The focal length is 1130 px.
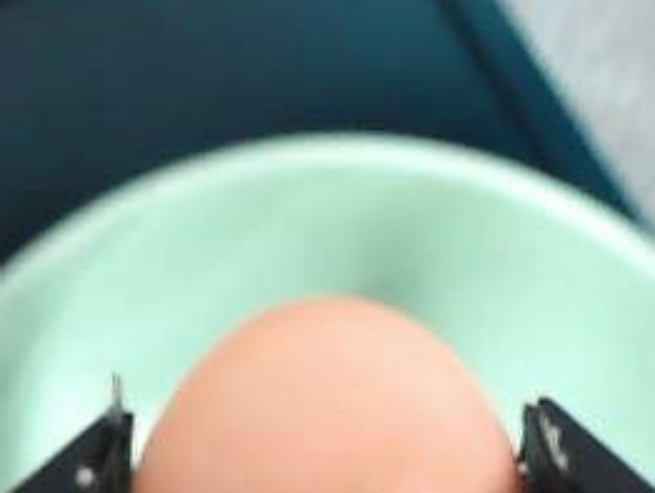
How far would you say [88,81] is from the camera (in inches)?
8.73

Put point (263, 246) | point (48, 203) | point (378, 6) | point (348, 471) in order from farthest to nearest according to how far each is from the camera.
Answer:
point (378, 6) > point (48, 203) > point (263, 246) > point (348, 471)

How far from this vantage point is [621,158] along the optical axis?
238 mm

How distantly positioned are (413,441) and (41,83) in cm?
14.0

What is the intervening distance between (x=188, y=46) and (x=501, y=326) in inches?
3.42

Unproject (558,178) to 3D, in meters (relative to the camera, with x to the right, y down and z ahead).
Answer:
(0.047, -0.014, 0.230)

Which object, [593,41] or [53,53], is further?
[593,41]

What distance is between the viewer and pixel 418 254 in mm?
182

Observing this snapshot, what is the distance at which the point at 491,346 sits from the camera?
192mm

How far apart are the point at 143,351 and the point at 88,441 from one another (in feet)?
0.22

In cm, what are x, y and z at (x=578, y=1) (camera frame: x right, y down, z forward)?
(5.5, -5.4, 24.7)

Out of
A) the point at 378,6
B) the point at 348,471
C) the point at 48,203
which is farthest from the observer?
the point at 378,6

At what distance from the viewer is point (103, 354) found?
176 mm

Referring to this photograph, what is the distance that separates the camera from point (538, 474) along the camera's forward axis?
0.375 feet

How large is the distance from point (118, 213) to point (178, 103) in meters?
0.07

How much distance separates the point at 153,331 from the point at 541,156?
0.09 m

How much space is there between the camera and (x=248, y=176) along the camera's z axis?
16.3 cm

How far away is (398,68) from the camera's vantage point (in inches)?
9.14

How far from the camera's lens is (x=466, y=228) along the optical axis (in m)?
0.18

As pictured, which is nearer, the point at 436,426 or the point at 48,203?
the point at 436,426

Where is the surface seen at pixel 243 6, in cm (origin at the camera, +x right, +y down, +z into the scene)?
(-1.7, -4.9, 23.1)

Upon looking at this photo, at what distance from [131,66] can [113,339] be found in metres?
0.07

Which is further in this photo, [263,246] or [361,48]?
[361,48]
